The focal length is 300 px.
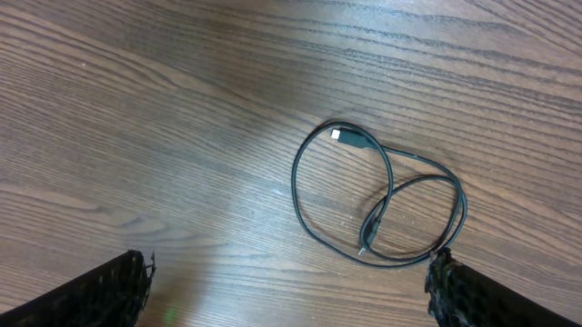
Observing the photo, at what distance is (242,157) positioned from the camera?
0.27 metres

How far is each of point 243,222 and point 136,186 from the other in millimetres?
110

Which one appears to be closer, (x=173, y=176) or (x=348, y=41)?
(x=348, y=41)

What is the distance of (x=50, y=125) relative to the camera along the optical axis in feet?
0.85

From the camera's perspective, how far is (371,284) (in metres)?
0.35

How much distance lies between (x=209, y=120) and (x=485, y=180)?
0.862 ft

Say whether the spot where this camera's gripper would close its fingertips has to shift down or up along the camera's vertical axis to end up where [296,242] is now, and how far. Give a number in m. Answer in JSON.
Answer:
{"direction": "down", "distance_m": 0.050}

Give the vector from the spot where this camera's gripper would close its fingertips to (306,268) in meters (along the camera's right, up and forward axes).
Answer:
(0.018, -0.085, 0.240)

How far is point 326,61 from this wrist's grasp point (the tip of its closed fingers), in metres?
0.18

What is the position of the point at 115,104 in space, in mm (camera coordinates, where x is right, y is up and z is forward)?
(-150, 51, 250)

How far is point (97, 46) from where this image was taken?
0.754 feet

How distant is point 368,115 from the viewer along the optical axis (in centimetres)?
25.3

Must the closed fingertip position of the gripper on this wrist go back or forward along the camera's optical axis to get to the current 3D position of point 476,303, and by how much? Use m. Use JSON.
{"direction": "back", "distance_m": 0.021}

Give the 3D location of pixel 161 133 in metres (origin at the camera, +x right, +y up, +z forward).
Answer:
(-0.117, 0.027, 0.262)

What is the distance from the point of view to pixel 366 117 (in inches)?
10.00

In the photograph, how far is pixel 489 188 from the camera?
0.28 meters

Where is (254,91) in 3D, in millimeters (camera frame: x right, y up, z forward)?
(-31, 60, 245)

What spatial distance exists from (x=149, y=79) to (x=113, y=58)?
0.101ft

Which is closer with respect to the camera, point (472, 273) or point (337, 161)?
point (472, 273)

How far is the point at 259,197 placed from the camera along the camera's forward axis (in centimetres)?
29.2

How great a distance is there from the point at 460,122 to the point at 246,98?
0.18 meters

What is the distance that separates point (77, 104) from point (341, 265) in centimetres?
30.3

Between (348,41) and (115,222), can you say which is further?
(115,222)

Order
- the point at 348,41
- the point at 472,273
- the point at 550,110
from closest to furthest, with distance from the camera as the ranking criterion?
the point at 472,273, the point at 348,41, the point at 550,110

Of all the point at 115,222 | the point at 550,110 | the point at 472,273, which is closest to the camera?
the point at 472,273

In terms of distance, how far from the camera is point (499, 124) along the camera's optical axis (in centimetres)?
25.5

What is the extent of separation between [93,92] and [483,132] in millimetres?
338
